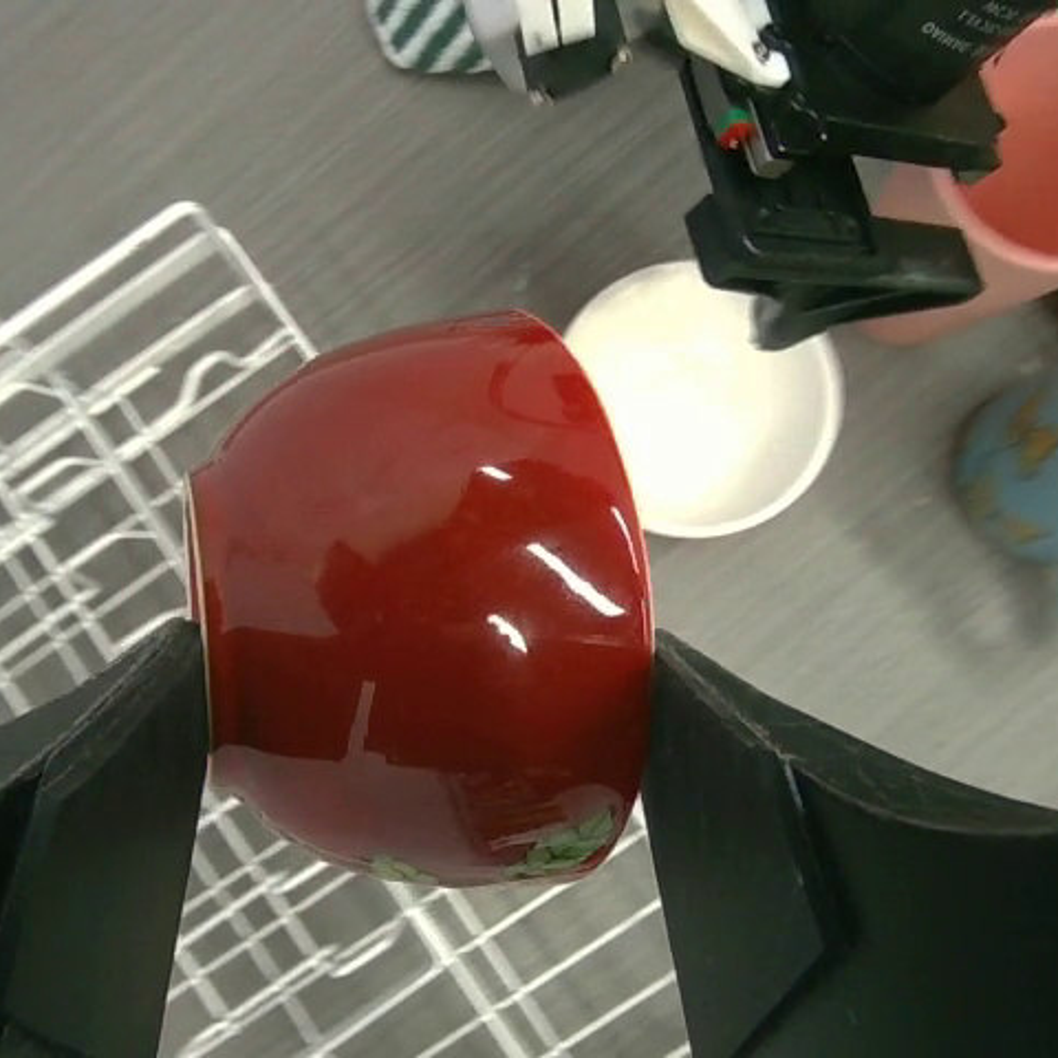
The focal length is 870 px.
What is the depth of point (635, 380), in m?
0.40
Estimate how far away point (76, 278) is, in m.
0.30
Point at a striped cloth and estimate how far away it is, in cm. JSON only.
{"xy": [426, 38], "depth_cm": 41.9}
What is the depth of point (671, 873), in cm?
12.0
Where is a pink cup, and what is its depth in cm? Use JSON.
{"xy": [1052, 219], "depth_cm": 33.0}
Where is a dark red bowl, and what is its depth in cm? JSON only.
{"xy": [422, 563], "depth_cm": 12.5}
